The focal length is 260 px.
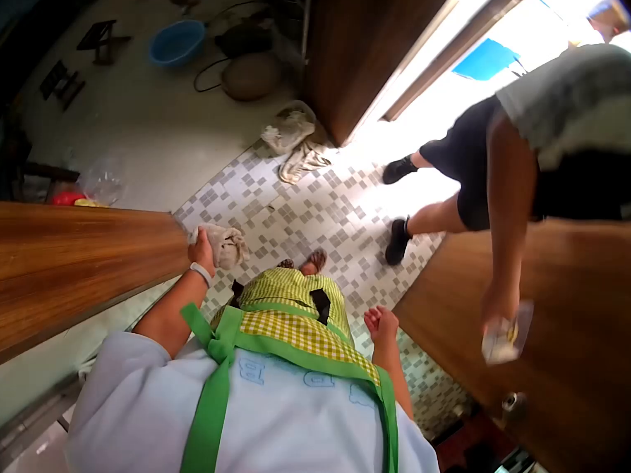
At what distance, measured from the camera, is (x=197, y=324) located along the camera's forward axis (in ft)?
0.812

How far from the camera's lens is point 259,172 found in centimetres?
129.3

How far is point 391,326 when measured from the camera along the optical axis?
559 mm

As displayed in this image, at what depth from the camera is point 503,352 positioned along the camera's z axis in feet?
1.225

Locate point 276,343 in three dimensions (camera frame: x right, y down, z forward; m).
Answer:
(-0.039, 0.110, 0.242)

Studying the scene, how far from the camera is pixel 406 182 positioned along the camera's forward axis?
4.422 feet

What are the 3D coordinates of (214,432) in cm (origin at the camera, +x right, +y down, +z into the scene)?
(-7.3, 14.7, 13.7)

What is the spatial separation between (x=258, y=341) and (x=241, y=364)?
0.034 meters

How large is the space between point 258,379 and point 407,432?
185 millimetres

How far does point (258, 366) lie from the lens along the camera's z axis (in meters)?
0.218

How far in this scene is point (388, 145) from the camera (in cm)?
136.0

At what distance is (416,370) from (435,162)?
1393 millimetres

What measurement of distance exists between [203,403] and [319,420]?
0.102 m

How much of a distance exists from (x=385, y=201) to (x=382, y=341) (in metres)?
0.975

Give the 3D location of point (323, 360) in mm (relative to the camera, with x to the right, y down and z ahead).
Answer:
(10, 130, 245)

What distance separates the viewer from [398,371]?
45.3 cm

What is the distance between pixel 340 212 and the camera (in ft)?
4.470

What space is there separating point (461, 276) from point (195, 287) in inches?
42.09
